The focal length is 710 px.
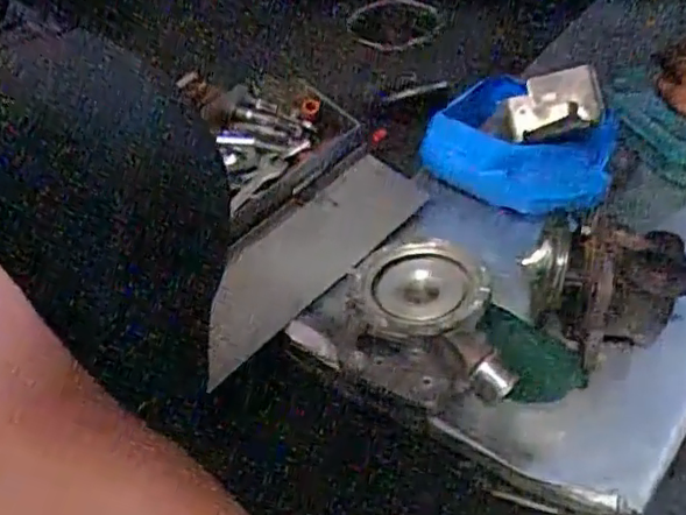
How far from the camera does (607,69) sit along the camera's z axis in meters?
0.736

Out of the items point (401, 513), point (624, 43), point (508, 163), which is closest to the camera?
point (401, 513)

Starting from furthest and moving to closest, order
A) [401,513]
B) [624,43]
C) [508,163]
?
[508,163]
[624,43]
[401,513]

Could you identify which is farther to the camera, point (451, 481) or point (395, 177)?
point (395, 177)

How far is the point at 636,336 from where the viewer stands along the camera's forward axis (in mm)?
679

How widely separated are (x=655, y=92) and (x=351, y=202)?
36.5cm

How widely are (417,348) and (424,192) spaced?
0.941ft

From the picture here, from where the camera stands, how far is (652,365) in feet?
2.200

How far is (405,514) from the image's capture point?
0.586 metres

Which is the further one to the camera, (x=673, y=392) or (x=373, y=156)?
(x=373, y=156)

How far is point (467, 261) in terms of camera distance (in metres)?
0.731

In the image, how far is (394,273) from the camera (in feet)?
2.323

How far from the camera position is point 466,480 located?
23.56 inches

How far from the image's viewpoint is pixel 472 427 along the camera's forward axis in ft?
2.067

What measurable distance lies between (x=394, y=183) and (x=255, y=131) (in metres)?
0.203

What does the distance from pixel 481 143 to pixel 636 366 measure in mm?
293

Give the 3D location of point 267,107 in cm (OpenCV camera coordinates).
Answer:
(-9.6, -19.1, 90.7)

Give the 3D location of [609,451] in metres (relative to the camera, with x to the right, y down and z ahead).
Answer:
(0.231, 0.168, 0.610)

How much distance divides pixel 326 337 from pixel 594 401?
0.859ft

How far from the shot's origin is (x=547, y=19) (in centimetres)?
69.6

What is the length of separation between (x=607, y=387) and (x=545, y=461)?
10.7 cm

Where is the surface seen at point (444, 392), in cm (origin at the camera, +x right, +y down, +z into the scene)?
(8.8, 11.7, 61.5)

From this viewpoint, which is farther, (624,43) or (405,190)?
(405,190)
